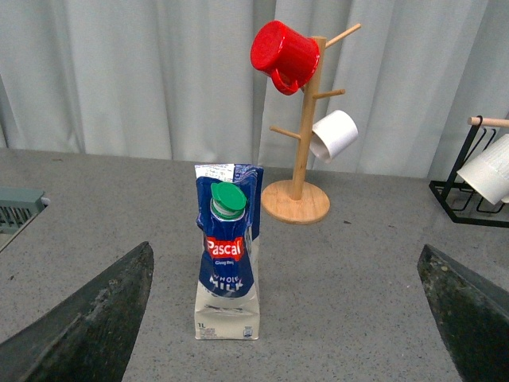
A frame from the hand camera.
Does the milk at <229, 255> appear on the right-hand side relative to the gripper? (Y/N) N
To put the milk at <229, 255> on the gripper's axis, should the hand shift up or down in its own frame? down
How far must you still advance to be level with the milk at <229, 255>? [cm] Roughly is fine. 13
